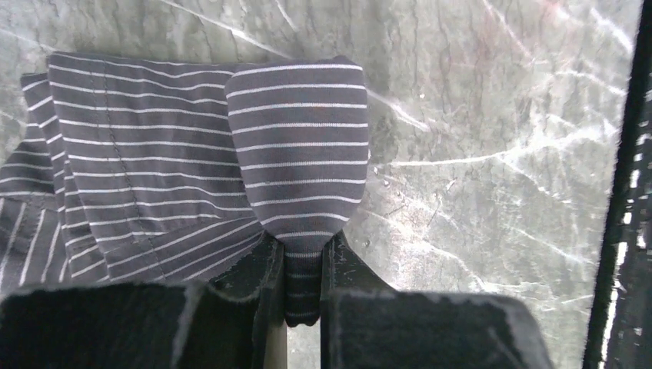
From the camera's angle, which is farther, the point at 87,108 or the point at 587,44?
the point at 587,44

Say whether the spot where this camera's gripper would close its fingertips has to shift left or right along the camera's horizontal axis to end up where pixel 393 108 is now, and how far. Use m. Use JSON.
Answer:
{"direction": "right", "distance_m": 0.038}

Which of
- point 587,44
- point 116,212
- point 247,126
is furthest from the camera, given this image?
point 587,44

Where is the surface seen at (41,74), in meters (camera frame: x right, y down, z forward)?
(-0.116, -0.046, 0.134)

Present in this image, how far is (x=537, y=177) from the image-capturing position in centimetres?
16.9

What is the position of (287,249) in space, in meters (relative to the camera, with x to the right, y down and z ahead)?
(-0.012, 0.020, 0.108)

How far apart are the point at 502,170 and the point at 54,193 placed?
0.209 m

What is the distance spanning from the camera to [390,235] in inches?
6.56

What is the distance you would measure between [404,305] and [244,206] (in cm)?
12.4

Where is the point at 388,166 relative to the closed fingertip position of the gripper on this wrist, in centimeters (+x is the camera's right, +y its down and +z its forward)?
(3.7, -2.7, 1.2)

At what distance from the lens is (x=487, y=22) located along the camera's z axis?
156 millimetres

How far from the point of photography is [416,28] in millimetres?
153

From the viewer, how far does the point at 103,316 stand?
1.25 inches

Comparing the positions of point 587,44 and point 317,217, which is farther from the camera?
point 587,44

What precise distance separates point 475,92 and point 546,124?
42 millimetres

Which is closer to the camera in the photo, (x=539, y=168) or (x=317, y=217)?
(x=317, y=217)

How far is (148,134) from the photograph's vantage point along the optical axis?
0.139 meters

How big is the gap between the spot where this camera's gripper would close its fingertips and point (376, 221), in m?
0.035

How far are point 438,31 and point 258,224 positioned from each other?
122 millimetres

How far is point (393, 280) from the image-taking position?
17.0 centimetres

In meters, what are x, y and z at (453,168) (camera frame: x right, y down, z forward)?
(0.064, -0.009, 0.165)

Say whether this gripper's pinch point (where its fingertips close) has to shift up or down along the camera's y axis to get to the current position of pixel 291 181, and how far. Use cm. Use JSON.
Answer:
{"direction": "up", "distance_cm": 1.9}

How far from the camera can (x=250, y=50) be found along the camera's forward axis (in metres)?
0.148

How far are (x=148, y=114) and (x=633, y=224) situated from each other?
24.9 cm

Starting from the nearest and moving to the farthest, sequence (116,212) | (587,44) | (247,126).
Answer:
(247,126), (116,212), (587,44)

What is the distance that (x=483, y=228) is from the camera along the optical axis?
17.1 cm

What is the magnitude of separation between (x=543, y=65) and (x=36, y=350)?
0.202 metres
